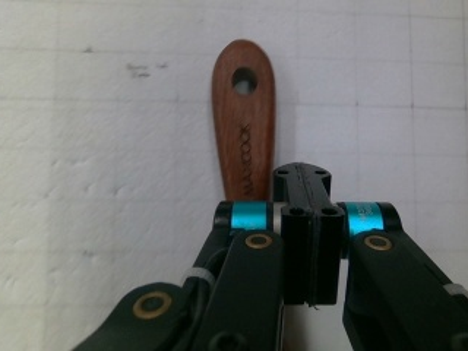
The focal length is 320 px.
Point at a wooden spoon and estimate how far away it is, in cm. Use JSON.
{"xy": [243, 76], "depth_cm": 12.0}
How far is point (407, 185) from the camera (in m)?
0.13
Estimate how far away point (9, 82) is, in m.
0.12
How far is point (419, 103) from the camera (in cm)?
13.2
